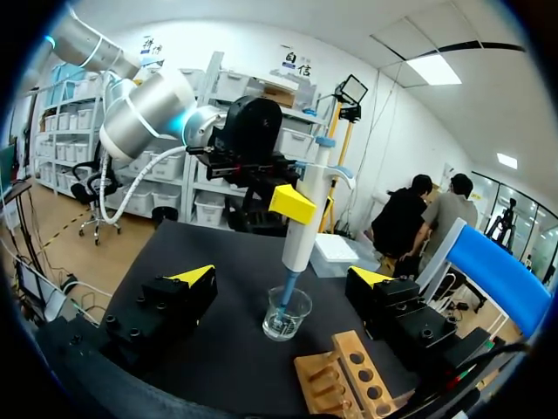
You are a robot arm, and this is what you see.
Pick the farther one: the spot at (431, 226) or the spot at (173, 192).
The spot at (173, 192) is further away.
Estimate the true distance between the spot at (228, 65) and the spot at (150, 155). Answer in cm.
About 137 centimetres apart.
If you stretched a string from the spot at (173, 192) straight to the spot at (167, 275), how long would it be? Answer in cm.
The distance is about 166 centimetres.
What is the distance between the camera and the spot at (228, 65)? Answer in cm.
Its depth is about 165 centimetres.
